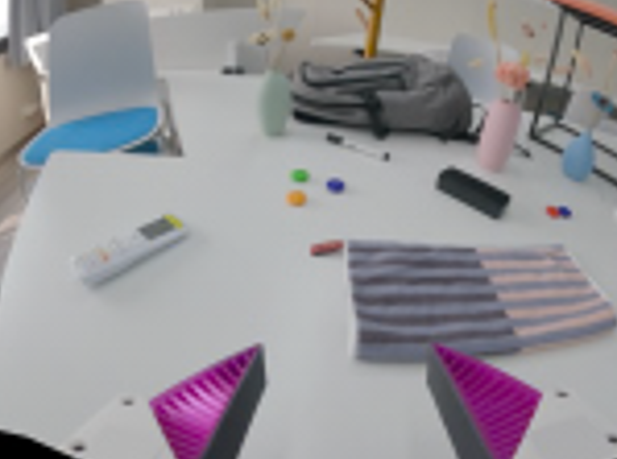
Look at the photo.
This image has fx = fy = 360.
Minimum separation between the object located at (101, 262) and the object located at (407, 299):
0.213 metres
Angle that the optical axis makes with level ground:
37°
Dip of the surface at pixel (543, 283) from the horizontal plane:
3°
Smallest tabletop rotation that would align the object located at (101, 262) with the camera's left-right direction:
49°
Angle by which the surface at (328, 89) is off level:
37°
